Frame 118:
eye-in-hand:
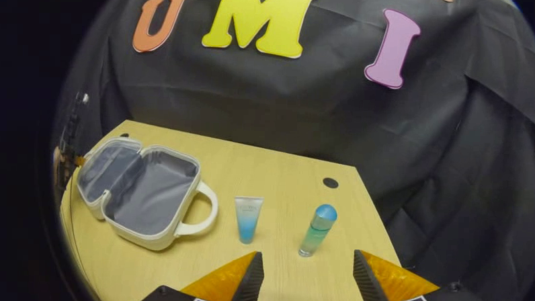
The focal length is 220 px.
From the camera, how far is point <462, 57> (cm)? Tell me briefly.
Roughly 51.3 cm from the viewpoint.

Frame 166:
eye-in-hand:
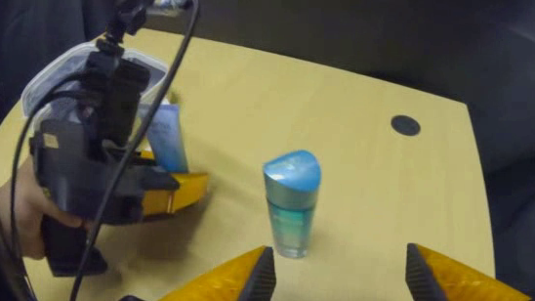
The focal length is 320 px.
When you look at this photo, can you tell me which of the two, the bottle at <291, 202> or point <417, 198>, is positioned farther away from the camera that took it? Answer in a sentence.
I think point <417, 198>.

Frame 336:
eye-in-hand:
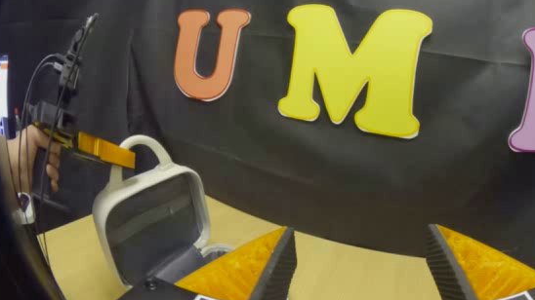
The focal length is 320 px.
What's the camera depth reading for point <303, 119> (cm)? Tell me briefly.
About 72.7 cm from the camera.

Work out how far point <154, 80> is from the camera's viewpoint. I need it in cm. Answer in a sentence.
Its depth is about 108.2 cm.

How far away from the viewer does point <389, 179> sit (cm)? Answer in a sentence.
I'd estimate 65.5 cm.

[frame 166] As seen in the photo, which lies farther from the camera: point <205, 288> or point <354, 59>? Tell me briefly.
Point <354, 59>, by depth.

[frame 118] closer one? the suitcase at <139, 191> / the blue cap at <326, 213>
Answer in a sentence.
The blue cap is nearer the lens.

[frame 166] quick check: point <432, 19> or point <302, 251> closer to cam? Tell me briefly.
Going with point <302, 251>.

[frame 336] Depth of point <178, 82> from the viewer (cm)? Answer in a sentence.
That's 98.9 cm.

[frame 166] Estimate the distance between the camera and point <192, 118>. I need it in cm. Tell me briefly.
Roughly 51.4 cm from the viewpoint.

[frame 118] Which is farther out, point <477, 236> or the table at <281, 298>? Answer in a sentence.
The more distant is point <477, 236>.

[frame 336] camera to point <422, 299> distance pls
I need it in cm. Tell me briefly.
Approximately 56.4 cm.

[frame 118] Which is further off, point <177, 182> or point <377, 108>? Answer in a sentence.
Point <377, 108> is the more distant one.

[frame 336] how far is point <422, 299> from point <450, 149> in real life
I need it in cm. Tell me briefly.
Roughly 40.6 cm in a straight line.

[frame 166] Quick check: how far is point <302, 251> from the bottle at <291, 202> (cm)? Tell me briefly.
Roughly 12.3 cm.

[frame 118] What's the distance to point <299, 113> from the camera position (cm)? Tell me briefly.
About 69.4 cm from the camera.

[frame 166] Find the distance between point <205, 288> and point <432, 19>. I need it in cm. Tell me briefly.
Approximately 58.4 cm.

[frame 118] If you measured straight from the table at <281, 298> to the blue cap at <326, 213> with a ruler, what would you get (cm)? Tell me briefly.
Estimated: 21.3 cm.

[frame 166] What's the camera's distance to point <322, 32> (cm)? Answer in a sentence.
The depth is 58.5 cm.

